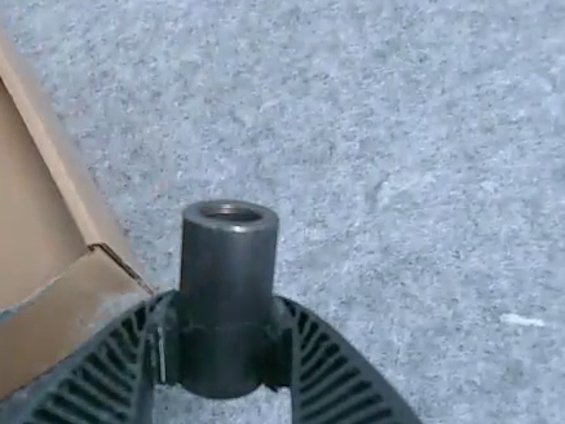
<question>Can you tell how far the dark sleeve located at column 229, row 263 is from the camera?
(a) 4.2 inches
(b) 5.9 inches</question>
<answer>a</answer>
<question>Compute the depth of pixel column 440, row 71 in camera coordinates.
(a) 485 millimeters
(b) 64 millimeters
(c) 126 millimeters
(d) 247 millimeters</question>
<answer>d</answer>
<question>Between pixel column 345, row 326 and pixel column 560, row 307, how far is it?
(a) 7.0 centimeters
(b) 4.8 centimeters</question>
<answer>a</answer>
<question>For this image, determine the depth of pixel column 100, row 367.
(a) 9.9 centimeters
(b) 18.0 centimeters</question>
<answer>a</answer>
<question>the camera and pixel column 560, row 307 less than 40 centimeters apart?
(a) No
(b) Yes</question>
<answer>b</answer>
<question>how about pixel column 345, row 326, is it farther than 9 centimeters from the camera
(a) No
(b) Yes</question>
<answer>b</answer>
